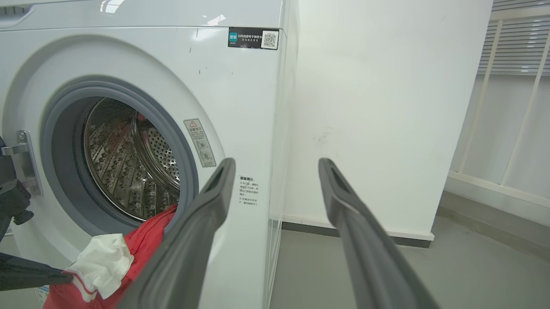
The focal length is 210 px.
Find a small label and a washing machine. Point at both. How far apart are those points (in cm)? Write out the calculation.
Small label: pixel (197, 133), depth ≈ 34.1 cm
Washing machine: pixel (148, 83), depth ≈ 32.9 cm
Difference in the image plane ≈ 10.9 cm
Depth difference = 34.1 - 32.9 = 1.2 cm
Distance = √(difference in the image plane² + depth difference²) = √(10.9² + 1.2²) = 11.0 cm
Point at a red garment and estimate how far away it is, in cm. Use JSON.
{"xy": [67, 295], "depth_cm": 26.2}
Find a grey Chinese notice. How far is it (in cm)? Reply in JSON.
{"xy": [249, 186], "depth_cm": 33.1}
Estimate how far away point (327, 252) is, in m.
0.907
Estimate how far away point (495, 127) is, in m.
1.163
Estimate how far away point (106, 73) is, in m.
0.337
